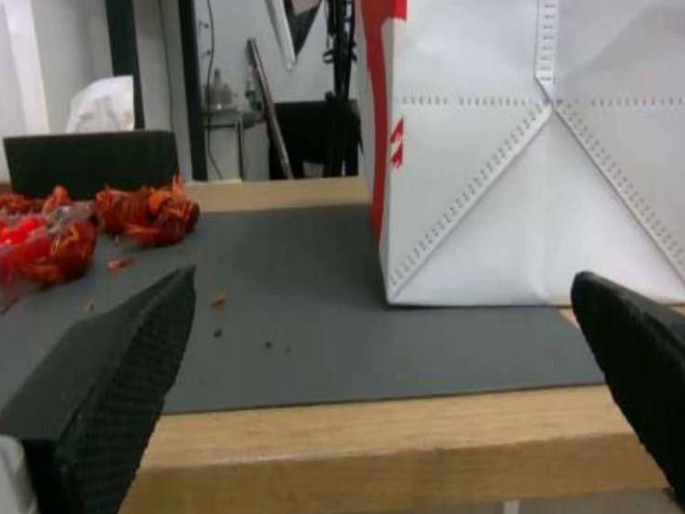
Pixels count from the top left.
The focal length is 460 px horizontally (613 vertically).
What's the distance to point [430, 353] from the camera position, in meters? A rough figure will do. 0.24 meters
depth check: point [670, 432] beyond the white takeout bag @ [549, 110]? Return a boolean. false
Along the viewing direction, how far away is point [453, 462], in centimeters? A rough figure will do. 18 centimeters
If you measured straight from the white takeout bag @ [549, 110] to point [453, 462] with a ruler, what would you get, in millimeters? 172 millimeters
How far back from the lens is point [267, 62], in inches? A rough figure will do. 111 inches
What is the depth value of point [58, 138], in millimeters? 700 millimeters
